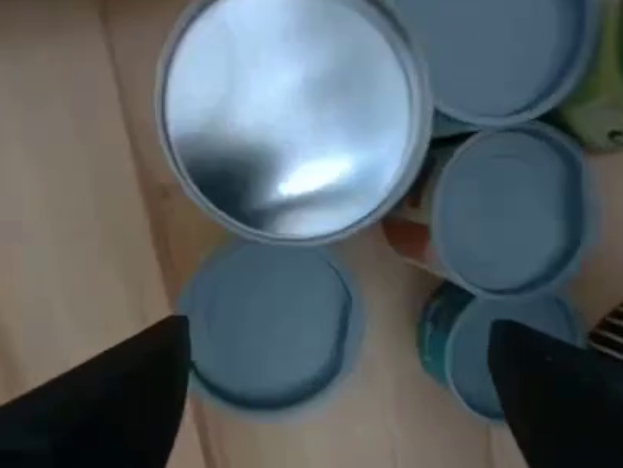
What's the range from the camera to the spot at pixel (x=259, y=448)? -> 234 mm.
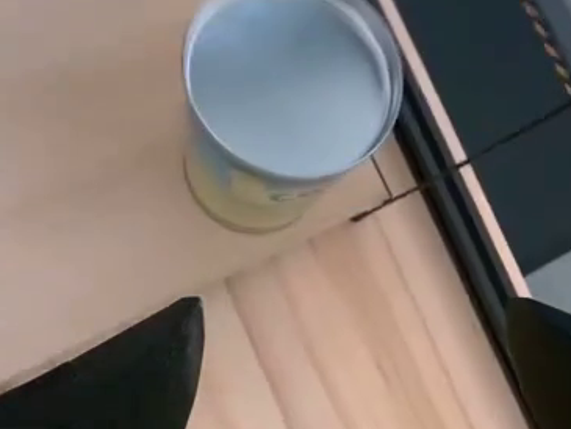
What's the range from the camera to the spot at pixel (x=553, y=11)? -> 1450 mm.
